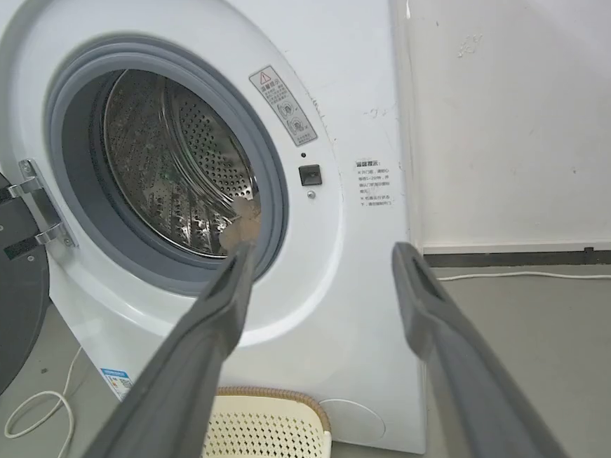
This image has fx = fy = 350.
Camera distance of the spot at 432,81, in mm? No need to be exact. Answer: 741
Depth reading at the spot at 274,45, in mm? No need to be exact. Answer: 295
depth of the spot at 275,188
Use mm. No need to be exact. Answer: 380
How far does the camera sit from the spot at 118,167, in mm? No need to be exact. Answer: 549
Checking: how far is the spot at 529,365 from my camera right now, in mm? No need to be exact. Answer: 630
